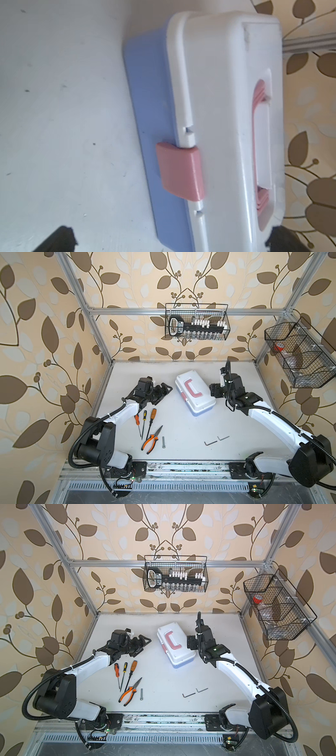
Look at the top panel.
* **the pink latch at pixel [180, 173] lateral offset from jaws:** 0.3 in right
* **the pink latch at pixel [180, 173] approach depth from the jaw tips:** 3.9 in
